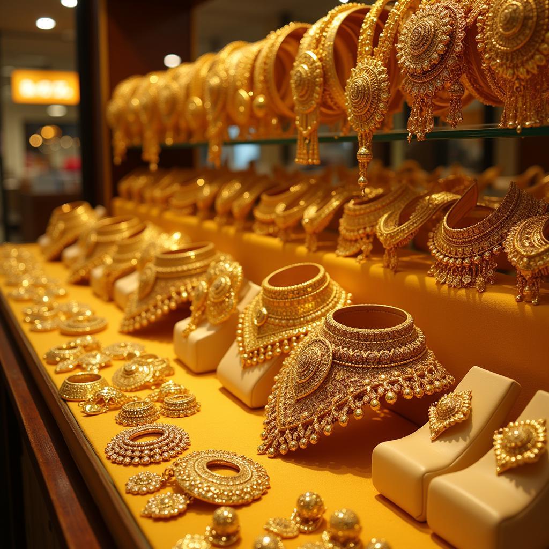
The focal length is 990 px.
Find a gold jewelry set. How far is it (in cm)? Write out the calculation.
Location: (286, 311)
Edge pixels: (240, 353), (327, 274)
Apparent size = √((327 - 240)² + (353 - 274)²) = 118 px
Real size ≈ 16.0 cm
Depth = focal length × real size / apparent size = 990 × 16.0 / 118 = 134.2 cm
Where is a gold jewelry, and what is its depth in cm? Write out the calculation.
Location: (348, 373)
Edge pixels: (260, 435), (422, 333)
Apparent size = √((422 - 260)² + (435 - 333)²) = 191 px
Real size ≈ 22.0 cm
Depth = focal length × real size / apparent size = 990 × 22.0 / 191 = 114.0 cm
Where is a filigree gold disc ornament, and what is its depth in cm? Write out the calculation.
Location: (519, 443)
Edge pixels: (496, 461), (546, 425)
Apparent size = √((546 - 496)² + (461 - 425)²) = 62 px
Real size ≈ 6.0 cm
Depth = focal length × real size / apparent size = 990 × 6.0 / 62 = 95.8 cm
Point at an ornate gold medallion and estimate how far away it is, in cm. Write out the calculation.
Location: (449, 412)
Edge pixels: (430, 429), (470, 392)
Apparent size = √((470 - 430)² + (429 - 392)²) = 54 px
Real size ≈ 5.9 cm
Depth = focal length × real size / apparent size = 990 × 5.9 / 54 = 108.2 cm
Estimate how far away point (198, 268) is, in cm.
167.0
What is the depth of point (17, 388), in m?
1.495
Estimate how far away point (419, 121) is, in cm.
117.0
